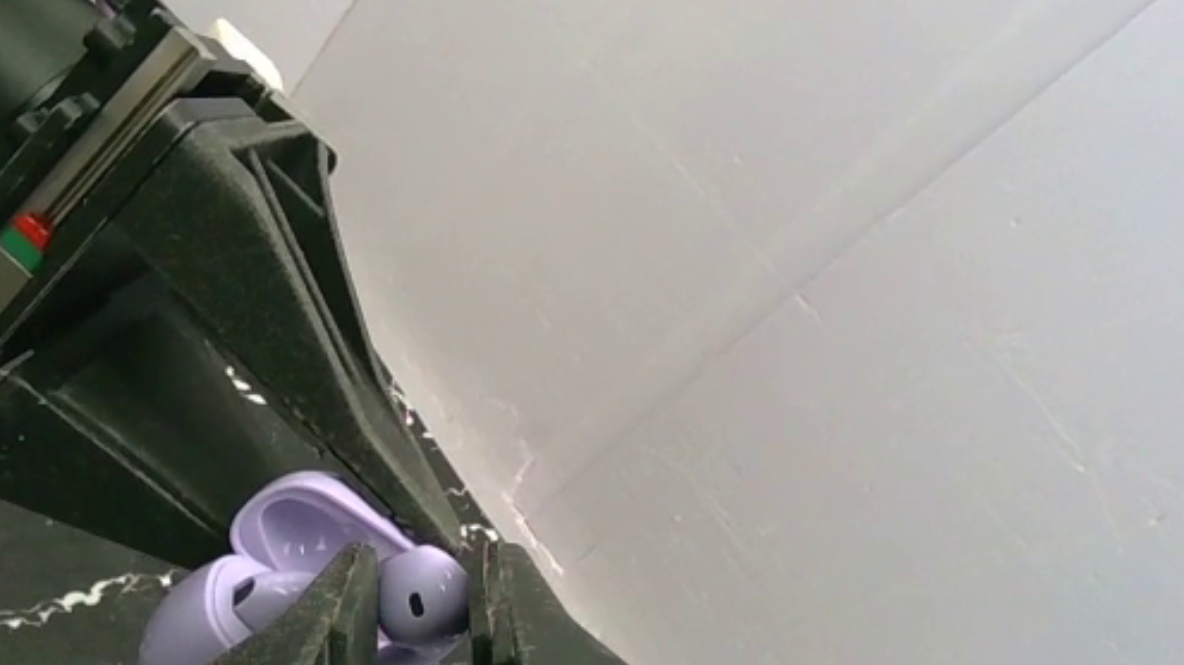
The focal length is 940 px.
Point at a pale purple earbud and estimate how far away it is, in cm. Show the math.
Pixel: (424, 587)
Edge pixels: (424, 546), (424, 644)
Size in the image = 644 - 546 = 98 px
Physical size ≈ 1.5 cm
Depth = focal length * physical size / size in the image = 940 * 1.5 / 98 = 14.4 cm
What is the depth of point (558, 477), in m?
0.634
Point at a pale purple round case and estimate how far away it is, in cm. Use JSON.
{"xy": [302, 515], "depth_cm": 15.9}
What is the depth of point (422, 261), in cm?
69.6
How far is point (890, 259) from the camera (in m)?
0.521
